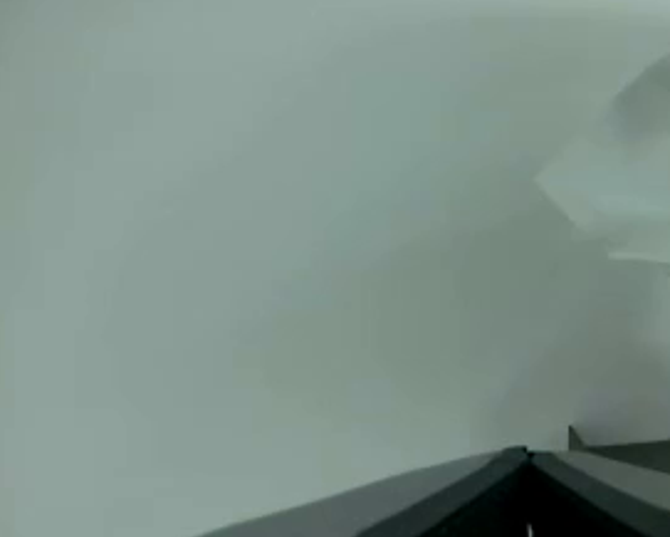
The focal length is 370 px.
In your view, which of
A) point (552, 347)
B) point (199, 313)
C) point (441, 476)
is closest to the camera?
point (441, 476)

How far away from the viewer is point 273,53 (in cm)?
29.7

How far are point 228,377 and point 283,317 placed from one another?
2.41 inches

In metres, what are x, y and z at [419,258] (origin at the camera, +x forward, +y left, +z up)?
(0.233, -0.051, 0.006)

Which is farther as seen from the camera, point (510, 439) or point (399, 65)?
point (399, 65)

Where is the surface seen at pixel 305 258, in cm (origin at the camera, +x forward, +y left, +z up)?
(26.4, 2.0, 0.7)

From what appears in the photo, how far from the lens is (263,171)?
0.931 feet

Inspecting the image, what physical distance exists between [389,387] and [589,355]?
128mm

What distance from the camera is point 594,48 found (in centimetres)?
19.5

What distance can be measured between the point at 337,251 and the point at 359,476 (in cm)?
15.0

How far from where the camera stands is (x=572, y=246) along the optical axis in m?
0.193

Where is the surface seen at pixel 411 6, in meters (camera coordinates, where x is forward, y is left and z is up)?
(0.255, -0.042, 0.202)

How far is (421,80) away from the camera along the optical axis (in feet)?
0.800

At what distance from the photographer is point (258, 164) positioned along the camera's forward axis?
0.939 feet

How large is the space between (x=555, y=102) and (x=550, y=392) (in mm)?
193

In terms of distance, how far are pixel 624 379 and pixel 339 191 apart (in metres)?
0.223

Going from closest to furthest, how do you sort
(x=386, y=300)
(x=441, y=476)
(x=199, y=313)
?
(x=441, y=476)
(x=386, y=300)
(x=199, y=313)

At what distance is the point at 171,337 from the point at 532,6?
36.6 cm

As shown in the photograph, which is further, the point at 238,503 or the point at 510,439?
the point at 238,503

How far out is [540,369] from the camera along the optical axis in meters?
0.196

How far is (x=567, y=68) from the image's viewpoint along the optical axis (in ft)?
0.664

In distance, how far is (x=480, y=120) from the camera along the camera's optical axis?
22.4 centimetres
